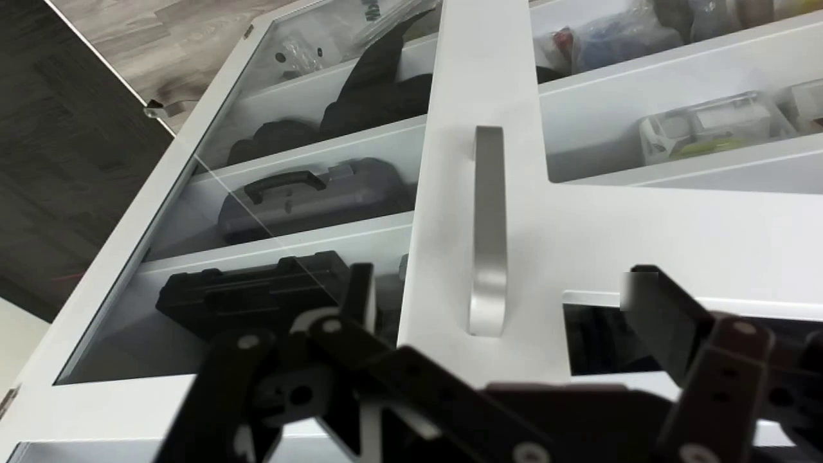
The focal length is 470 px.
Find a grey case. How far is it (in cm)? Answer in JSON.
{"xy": [298, 201], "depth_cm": 78.7}
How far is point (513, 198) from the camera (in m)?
0.23
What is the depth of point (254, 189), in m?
0.83
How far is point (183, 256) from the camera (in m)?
0.75
